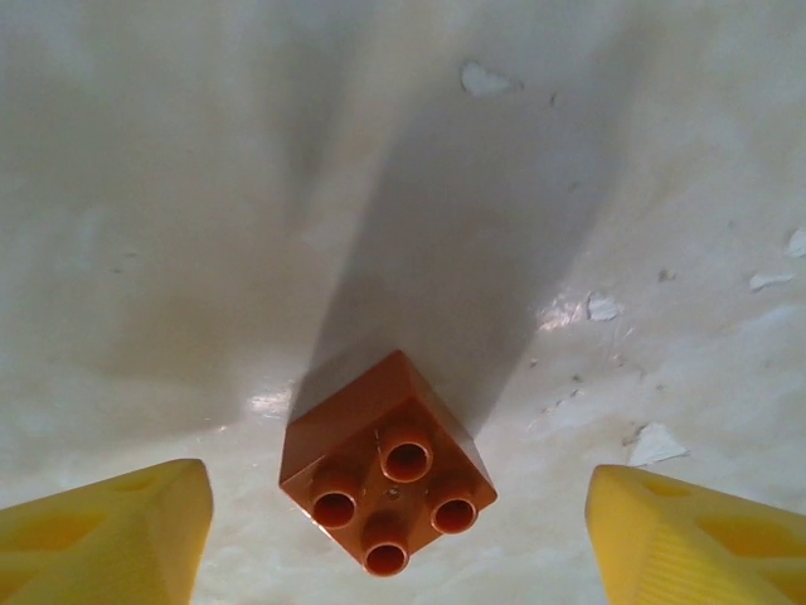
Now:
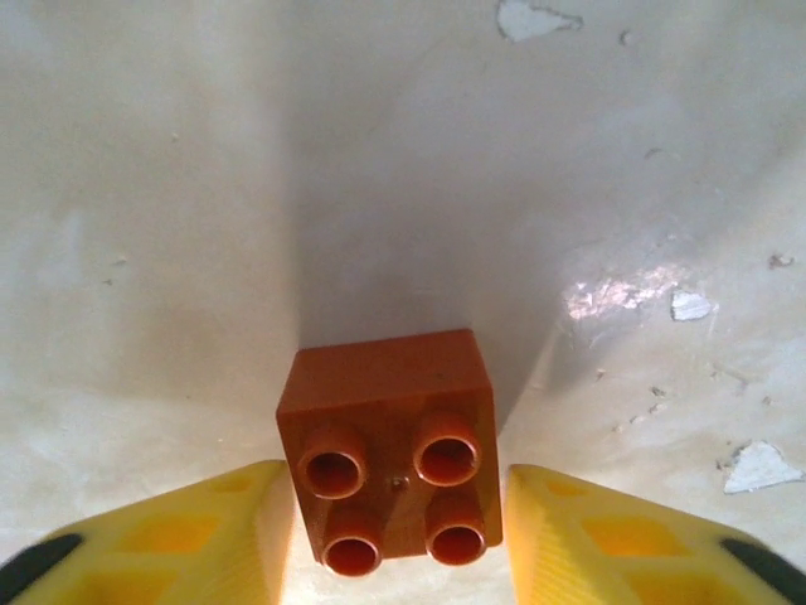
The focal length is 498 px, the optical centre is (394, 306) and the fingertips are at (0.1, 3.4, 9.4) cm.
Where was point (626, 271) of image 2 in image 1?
[555, 279]
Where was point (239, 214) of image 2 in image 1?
[243, 218]
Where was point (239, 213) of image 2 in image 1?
[243, 217]
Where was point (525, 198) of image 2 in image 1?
[477, 217]
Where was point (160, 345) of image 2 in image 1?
[160, 330]
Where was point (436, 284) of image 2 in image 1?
[405, 283]
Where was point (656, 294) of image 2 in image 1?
[577, 298]
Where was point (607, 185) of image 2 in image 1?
[540, 210]
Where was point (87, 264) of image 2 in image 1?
[99, 254]
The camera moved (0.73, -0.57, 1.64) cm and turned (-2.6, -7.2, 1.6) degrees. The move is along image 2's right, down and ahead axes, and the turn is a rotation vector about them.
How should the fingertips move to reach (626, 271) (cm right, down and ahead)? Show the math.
Same point in image 1: (555, 279)
Lens distortion: small
Without the rotation = (555, 279) rotated by (2.6, 7.2, -1.6) degrees = (627, 249)
Shift in y = 249 - 271 = -22 px
Pixels from centre = 249 - 306 = -57 px
Depth = (focal length × move down - pixels from centre × move ahead) / shift = (498 × (-0.57) - (-57) × 1.64) / (-22) = (-283.86 - (-93.48)) / (-22) = -190.38 / (-22) = 8.7 cm
Right of the camera = (x - centre x) × depth / focal length = (626 - 394) × 8.7 / 498 = 4.1 cm
Down from the camera = (y - centre y) × depth / focal length = (271 - 306) × 8.7 / 498 = -0.6 cm
From the fingertips = (right, down, depth) - fingertips = (4.1, -0.6, 8.7) - (0.1, 3.4, 9.4) = (4.0, -4.0, -0.7) cm
Between the fingers? no
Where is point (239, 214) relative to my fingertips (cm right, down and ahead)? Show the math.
Same point in image 1: (243, 218)
Lens distortion: small
Without the rotation = (243, 218) rotated by (2.6, 7.2, -1.6) degrees = (306, 201)
Shift in x = 306 - 239 = 67 px
Pixels from centre = 306 - 394 = -88 px
Depth = (focal length × move right - pixels from centre × move ahead) / shift = (498 × 0.73 - (-88) × 1.64) / 67 = (363.54 - (-144.32)) / 67 = 507.86 / 67 = 7.6 cm
Right of the camera = (x - centre x) × depth / focal length = (239 - 394) × 7.6 / 498 = -2.4 cm
Down from the camera = (y - centre y) × depth / focal length = (214 - 306) × 7.6 / 498 = -1.4 cm
From the fingertips = (right, down, depth) - fingertips = (-2.4, -1.4, 7.6) - (0.1, 3.4, 9.4) = (-2.5, -4.8, -1.8) cm
Between the fingers? no
